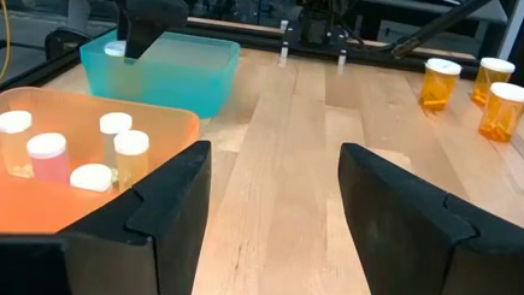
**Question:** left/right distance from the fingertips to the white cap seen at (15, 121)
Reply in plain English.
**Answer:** Taken left-right from the claw, the white cap seen at (15, 121) is located 19.8 cm to the left.

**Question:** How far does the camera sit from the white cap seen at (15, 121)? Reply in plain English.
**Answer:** The camera depth at the white cap seen at (15, 121) is 32.0 cm.

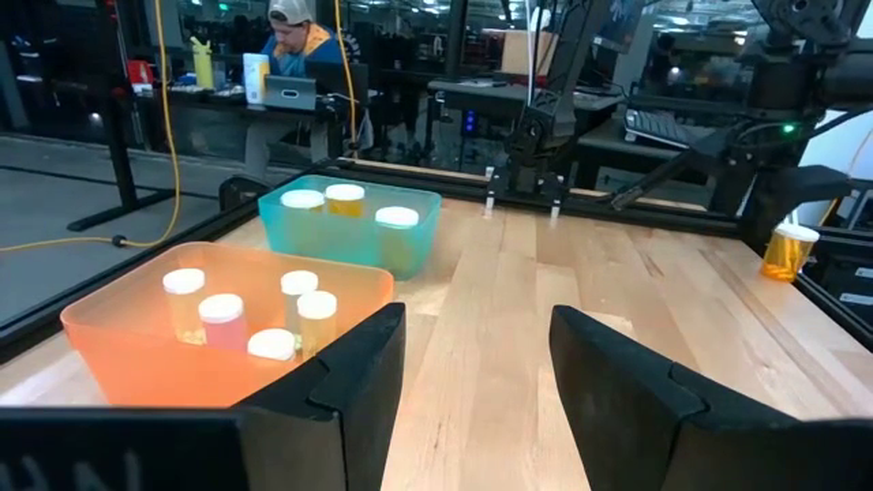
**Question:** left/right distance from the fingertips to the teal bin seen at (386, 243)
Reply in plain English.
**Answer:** Taken left-right from the claw, the teal bin seen at (386, 243) is located 6.7 cm to the left.

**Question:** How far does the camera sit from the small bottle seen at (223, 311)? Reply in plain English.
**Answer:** The camera depth at the small bottle seen at (223, 311) is 29.2 cm.

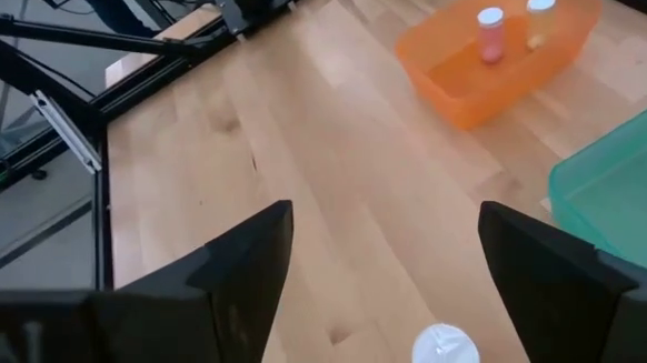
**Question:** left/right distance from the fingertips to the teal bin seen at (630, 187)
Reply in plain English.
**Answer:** Taken left-right from the claw, the teal bin seen at (630, 187) is located 23.8 cm to the right.

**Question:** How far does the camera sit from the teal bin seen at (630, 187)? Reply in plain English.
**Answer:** The camera depth at the teal bin seen at (630, 187) is 32.2 cm.

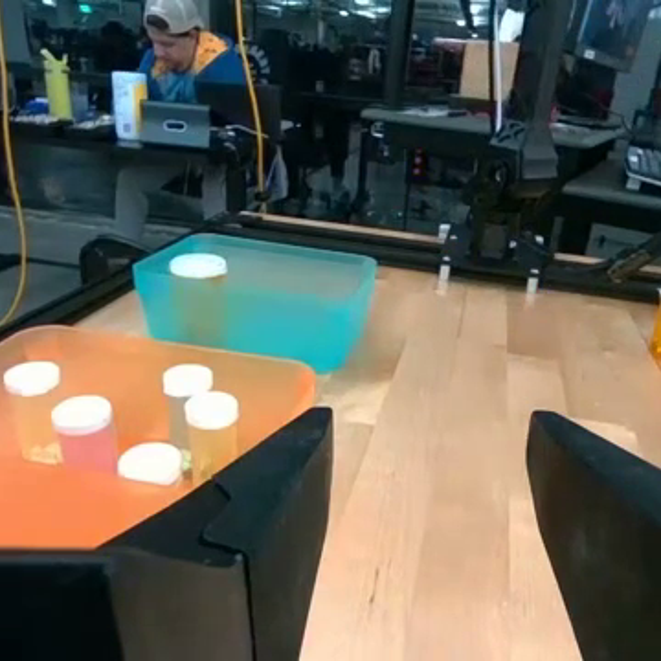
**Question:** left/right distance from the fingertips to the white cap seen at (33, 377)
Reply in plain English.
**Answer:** Taken left-right from the claw, the white cap seen at (33, 377) is located 19.8 cm to the left.

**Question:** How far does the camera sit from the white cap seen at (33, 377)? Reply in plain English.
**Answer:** The camera depth at the white cap seen at (33, 377) is 32.0 cm.

